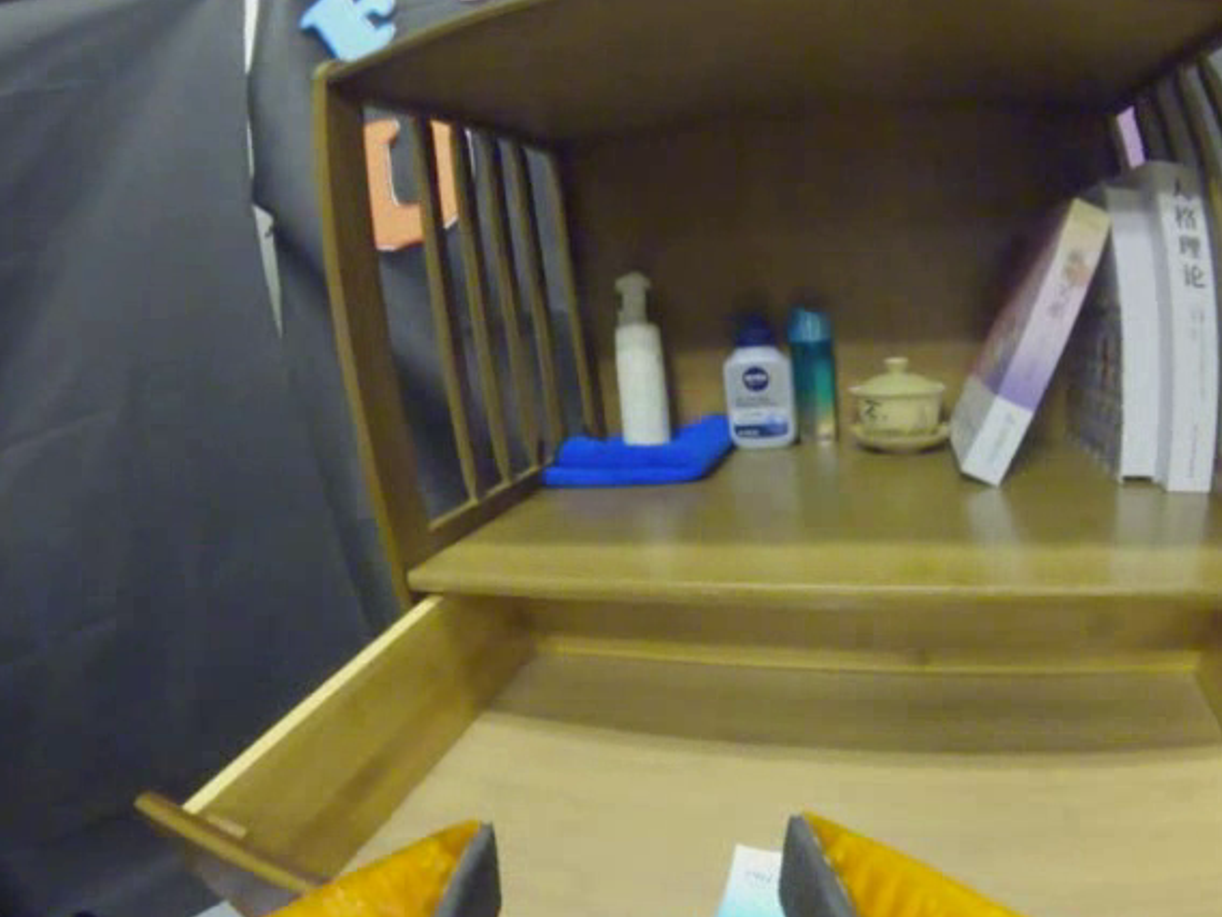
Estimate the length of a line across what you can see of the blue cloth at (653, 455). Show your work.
True size ≈ 16.3 cm
Endpoints: (545, 473), (730, 443)
Apparent size = √((730 − 545)² + (473 − 443)²) = 187 px
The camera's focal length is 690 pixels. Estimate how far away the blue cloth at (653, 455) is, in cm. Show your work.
Distance = focal length × true size / apparent size = 690 × 16.3 / 187 = 60.1 cm
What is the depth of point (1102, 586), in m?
0.275
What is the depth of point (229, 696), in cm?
104.0
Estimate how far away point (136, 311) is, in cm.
82.3
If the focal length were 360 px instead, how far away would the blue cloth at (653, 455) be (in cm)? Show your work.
Distance = focal length × true size / apparent size = 360 × 16.3 / 187 = 31.4 cm
